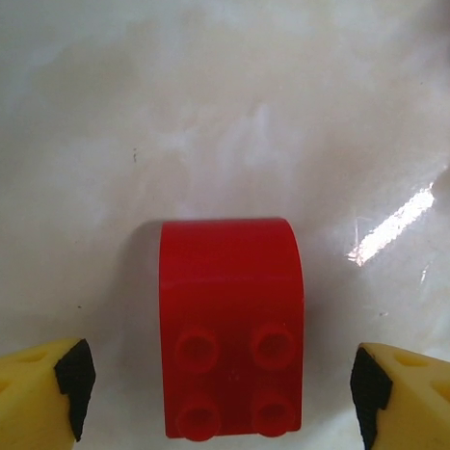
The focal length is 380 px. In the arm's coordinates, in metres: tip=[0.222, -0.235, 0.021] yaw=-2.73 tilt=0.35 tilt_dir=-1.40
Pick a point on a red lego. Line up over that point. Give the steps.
Red lego: pixel (231, 283)
Spot straight below the gripper: (221, 360)
Error right in the picture ≈ 0.002 m
Error up in the picture ≈ 0.022 m
Picture right, in the arm's axes = (cos(yaw), sin(yaw)) = (cos(-2.73), sin(-2.73)) = (-0.916, -0.400)
Picture up, in the arm's axes = (-sin(yaw), cos(yaw)) = (0.400, -0.916)
Move = error right × picture right + error up × picture up = 0.002 × (-0.916, -0.400) + 0.022 × (0.400, -0.916) = (0.007, -0.021) m
Goal = tip + move = (0.222, -0.235) + (0.007, -0.021) = (0.229, -0.256) m
Length of the move = √(0.007² + (-0.021)²) = 0.022 m
Lined up before moving (within 0.02 m)? 0.022 ≥ 0.02, so no
